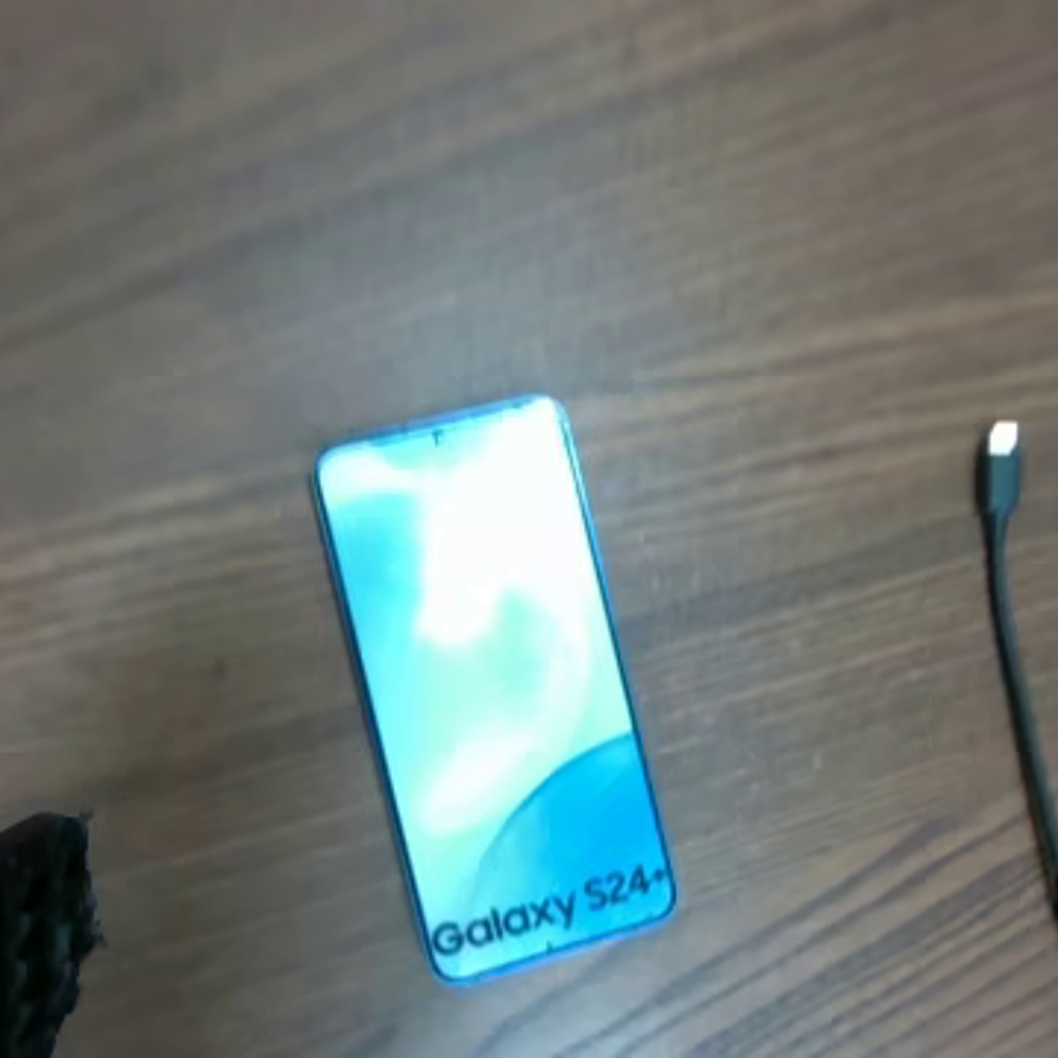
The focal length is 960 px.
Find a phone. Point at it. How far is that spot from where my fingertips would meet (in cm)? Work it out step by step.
Where the fingertips would meet: at (542, 869), depth: about 9.5 cm
Phone: at (448, 495), depth: about 27.8 cm
Forward = object depth - fingertip depth = 27.8 - 9.5 = 18.3 cm
Right of the fingertips: about -2.9 cm
Down from the fingertips: about -4.4 cm
Total distance = sqrt(forward^2 + right^2 + down^2) = sqrt(18.3^2 + (-2.9)^2 + (-4.4)^2) = 19.0 cm
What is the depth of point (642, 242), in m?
0.298
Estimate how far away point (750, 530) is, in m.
0.300
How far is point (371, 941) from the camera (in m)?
0.274
